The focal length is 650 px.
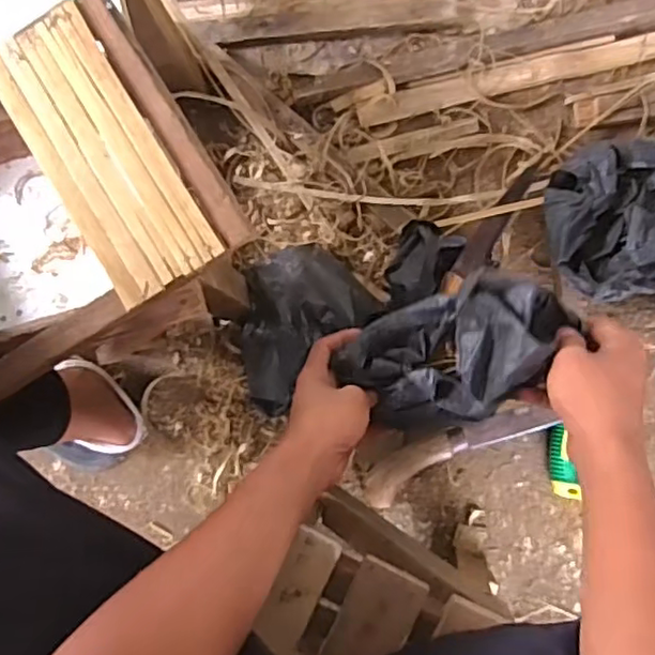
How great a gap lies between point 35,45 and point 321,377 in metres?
0.330

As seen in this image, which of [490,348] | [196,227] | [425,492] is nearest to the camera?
[196,227]

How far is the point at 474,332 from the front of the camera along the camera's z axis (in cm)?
50.4

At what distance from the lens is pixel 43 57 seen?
460 mm

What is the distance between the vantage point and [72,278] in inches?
20.27

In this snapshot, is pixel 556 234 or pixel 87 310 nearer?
pixel 87 310

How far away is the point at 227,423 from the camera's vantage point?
79.0cm

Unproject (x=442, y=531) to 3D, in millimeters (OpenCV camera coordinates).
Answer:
(134, 238, 761)

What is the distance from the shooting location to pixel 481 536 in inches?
29.55

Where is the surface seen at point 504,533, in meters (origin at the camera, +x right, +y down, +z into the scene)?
(0.206, 0.240, 0.759)

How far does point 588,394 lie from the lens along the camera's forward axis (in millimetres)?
451

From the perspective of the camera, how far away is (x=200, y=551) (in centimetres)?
40.5

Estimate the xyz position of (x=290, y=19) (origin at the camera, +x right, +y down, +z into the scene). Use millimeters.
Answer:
(-45, -376, 801)

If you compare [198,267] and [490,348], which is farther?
[490,348]

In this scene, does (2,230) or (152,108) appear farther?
(2,230)

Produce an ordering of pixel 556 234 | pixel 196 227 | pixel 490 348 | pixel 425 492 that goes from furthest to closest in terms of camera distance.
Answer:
1. pixel 425 492
2. pixel 556 234
3. pixel 490 348
4. pixel 196 227

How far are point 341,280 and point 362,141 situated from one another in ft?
0.618

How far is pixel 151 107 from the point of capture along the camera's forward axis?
46.4 centimetres

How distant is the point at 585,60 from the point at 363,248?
345 millimetres

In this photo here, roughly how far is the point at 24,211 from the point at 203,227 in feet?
0.550

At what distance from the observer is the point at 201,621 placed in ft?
1.232

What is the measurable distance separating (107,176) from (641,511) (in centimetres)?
41.9

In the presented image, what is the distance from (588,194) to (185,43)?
1.550 ft
